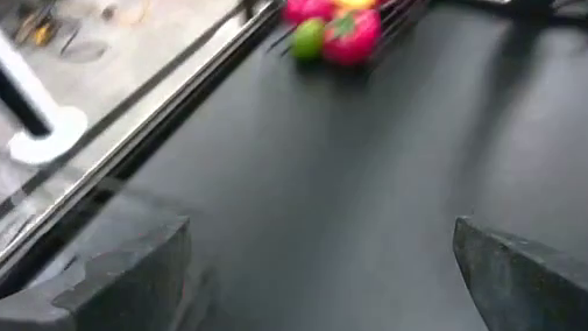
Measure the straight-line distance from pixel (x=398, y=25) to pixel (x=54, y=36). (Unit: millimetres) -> Close to 2326 millimetres.
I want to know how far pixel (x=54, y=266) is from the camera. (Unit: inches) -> Its depth is about 13.9 inches.
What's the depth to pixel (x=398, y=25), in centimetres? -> 56.9 centimetres from the camera.
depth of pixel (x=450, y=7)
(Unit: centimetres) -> Roughly 59.1 centimetres.
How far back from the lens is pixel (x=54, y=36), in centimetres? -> Maybe 219.3 centimetres.
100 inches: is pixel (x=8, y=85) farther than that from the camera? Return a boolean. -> False
